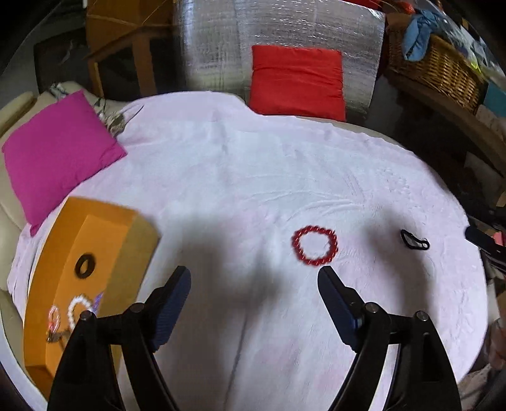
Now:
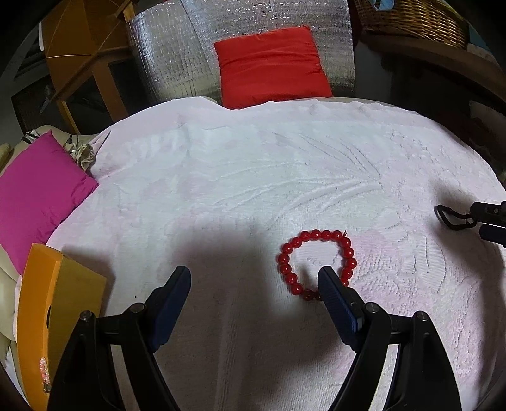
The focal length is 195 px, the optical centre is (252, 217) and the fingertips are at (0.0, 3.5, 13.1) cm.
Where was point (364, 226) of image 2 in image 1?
[346, 231]
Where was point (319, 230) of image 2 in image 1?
[319, 227]
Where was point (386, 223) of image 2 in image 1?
[361, 233]
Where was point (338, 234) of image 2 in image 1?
[329, 232]
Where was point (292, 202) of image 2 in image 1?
[303, 206]
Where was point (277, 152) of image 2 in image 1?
[296, 166]
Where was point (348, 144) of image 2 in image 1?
[348, 171]
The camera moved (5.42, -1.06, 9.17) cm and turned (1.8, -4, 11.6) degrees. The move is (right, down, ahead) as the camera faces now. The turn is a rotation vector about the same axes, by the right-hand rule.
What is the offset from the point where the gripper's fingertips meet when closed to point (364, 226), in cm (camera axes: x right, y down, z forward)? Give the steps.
Match in image 1: (346, 231)
Lens distortion: too large to triangulate
Depth by eye ≈ 15.6 cm
Right of the camera ≈ 10.2 cm
Down from the camera ≈ 0.9 cm
From the fingertips = (right, down, depth) − fingertips = (10.2, 0.9, 15.6) − (0.0, 3.5, 13.1) = (10.2, -2.6, 2.5) cm
Between the fingers? no
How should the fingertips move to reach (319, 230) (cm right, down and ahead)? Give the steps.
Match in image 1: (319, 227)
Lens distortion: too large to triangulate
Depth by eye ≈ 16.0 cm
Right of the camera ≈ 5.8 cm
Down from the camera ≈ 1.2 cm
From the fingertips = (right, down, depth) − fingertips = (5.8, 1.2, 16.0) − (0.0, 3.5, 13.1) = (5.8, -2.3, 2.9) cm
Between the fingers? no
